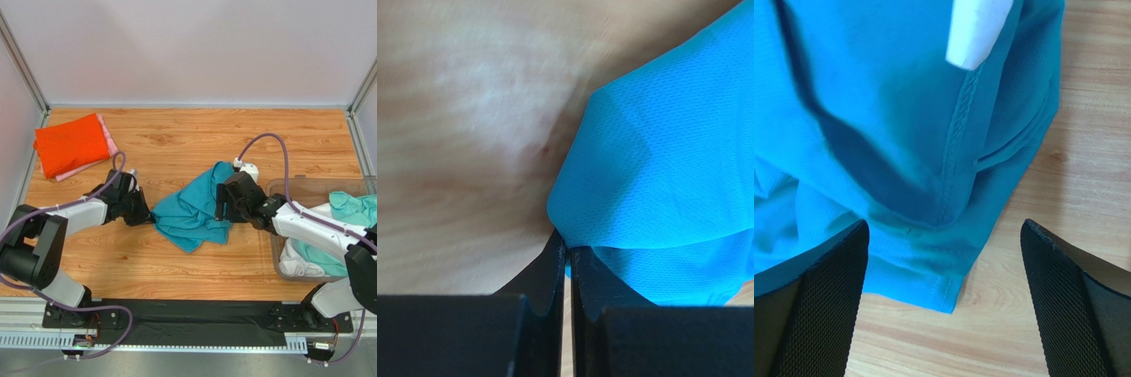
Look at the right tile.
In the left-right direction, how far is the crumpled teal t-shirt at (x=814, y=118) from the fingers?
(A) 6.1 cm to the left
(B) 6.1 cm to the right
A
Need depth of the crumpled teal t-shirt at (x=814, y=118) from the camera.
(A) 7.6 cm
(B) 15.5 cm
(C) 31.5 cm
B
